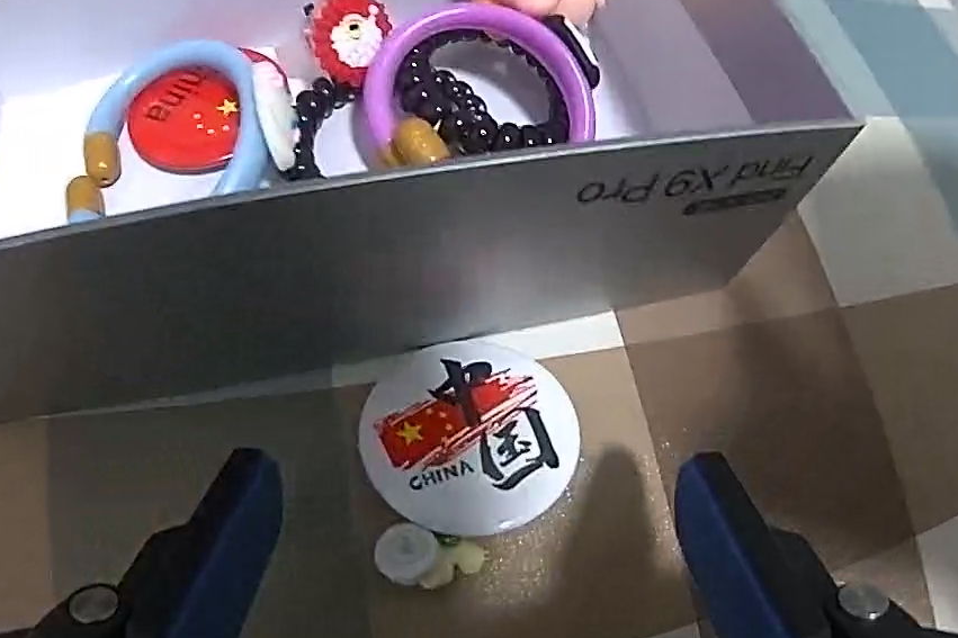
- what is distance between the round badge at pixel (466, 438) and the grey box at pixel (673, 204)
Round it.
- 2 inches
- Determine whether the round badge at pixel (466, 438) is narrower than 0.8 inches.
a: No
b: Yes
- a
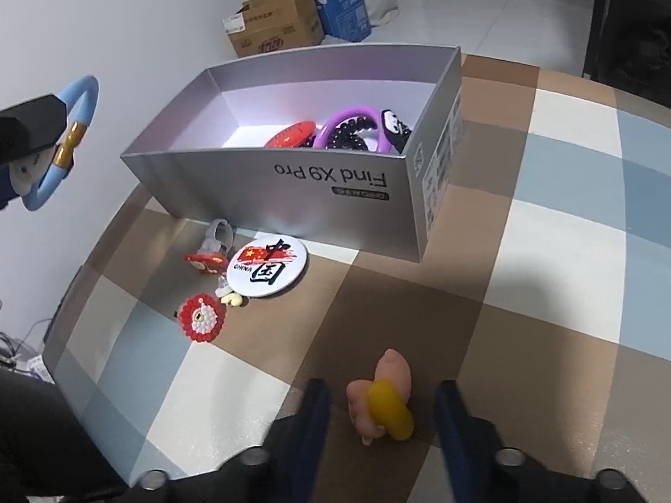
- Determine whether the white badge at pixel (265, 265) is narrower than 0.8 inches.
a: No
b: Yes
- a
